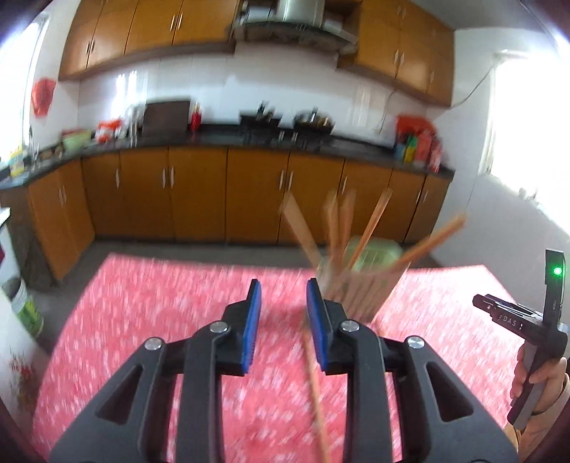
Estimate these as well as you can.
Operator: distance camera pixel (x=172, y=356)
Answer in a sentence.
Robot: The distance from the camera to pixel (x=172, y=356) comes out to 0.06 metres.
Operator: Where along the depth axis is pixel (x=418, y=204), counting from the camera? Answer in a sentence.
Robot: The camera is separated from pixel (x=418, y=204) by 1.64 metres.
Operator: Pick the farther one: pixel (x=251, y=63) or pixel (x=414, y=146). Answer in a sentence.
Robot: Of pixel (x=251, y=63) and pixel (x=414, y=146), the one with the larger depth is pixel (x=414, y=146).
